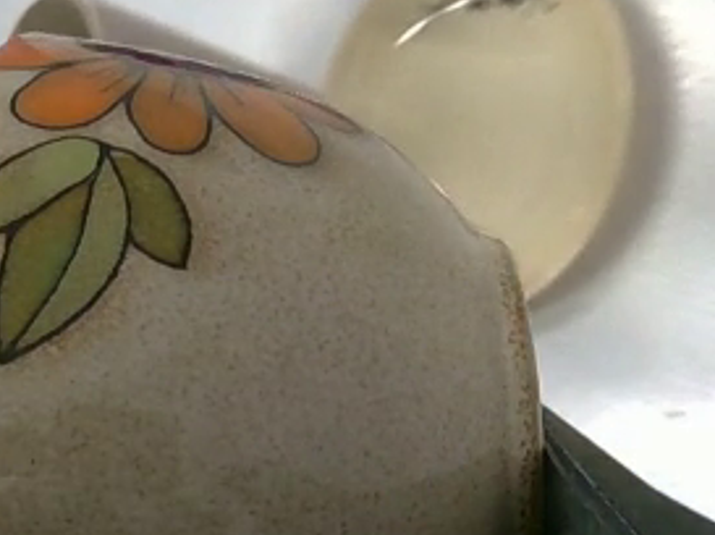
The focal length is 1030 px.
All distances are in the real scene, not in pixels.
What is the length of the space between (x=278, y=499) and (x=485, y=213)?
1.042 feet

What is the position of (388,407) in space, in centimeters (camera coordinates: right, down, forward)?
(0.3, 1.4, 10.3)

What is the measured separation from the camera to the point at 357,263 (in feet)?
0.355

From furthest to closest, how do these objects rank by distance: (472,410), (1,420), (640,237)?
(640,237), (472,410), (1,420)

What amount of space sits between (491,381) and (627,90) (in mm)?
266

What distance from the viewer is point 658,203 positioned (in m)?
0.359

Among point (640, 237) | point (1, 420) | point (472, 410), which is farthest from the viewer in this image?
point (640, 237)

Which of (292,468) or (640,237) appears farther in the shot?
(640,237)

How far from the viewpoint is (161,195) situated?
0.103 metres

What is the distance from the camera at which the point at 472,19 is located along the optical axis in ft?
1.361

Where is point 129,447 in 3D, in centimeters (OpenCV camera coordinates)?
(-2.0, 1.6, 9.1)

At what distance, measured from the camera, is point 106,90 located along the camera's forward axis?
11.1 centimetres

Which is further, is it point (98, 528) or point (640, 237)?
point (640, 237)

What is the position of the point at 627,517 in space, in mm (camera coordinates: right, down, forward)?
(26, 24, 99)

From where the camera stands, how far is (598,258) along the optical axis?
37.3cm

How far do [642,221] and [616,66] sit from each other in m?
0.054

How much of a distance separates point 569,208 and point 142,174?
0.961 feet

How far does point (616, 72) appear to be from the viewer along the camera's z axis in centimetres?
36.0

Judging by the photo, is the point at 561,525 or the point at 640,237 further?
the point at 640,237

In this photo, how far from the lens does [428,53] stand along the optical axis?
16.91 inches

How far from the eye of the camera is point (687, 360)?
34.7 centimetres

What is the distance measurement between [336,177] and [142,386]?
35mm

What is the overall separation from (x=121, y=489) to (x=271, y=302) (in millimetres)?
23
